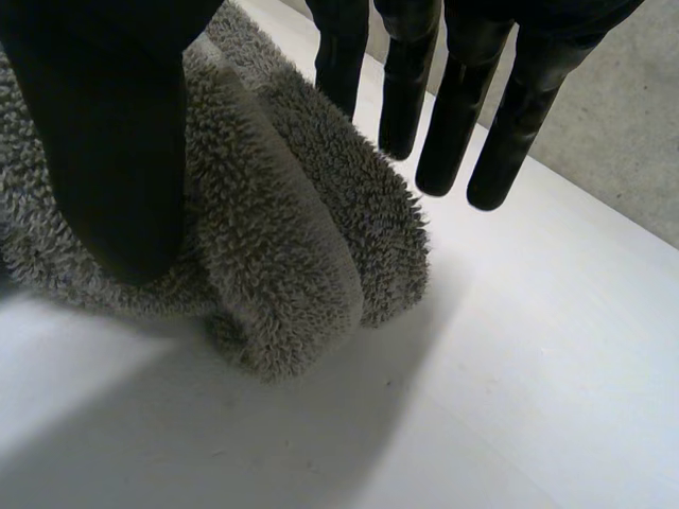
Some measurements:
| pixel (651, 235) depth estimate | 54 cm |
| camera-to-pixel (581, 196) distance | 55 cm |
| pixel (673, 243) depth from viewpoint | 54 cm |
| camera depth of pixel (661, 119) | 51 cm |
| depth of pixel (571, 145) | 57 cm |
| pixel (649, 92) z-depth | 51 cm |
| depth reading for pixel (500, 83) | 59 cm |
